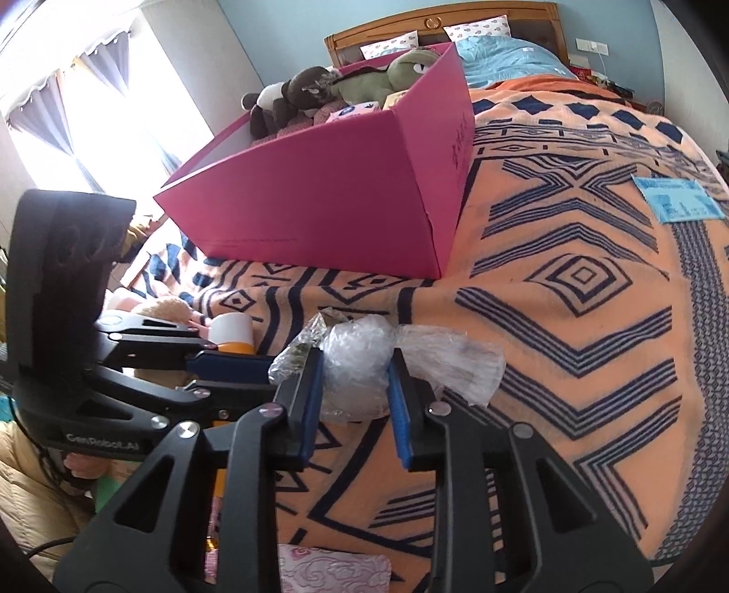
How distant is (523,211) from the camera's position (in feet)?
0.558

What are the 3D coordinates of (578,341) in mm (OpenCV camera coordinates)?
(115, 28, 107)

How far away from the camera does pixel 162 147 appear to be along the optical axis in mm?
1868

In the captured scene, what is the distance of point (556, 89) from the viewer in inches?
15.95

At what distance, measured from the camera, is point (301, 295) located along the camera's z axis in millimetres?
184

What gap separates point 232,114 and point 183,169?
2.532 metres

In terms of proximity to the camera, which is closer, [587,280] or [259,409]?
[259,409]

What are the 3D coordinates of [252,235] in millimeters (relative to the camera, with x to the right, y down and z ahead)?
(-82, -42, 218)

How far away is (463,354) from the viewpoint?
4.69 inches

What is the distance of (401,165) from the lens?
0.112 metres

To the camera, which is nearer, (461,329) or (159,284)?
(461,329)

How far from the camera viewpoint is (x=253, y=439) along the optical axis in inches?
2.54

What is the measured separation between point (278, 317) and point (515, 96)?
17.44 inches

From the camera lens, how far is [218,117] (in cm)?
200.1

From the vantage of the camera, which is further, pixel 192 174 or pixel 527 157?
pixel 527 157

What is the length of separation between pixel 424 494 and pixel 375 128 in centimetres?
16.1

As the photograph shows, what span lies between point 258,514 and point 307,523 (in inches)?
3.86
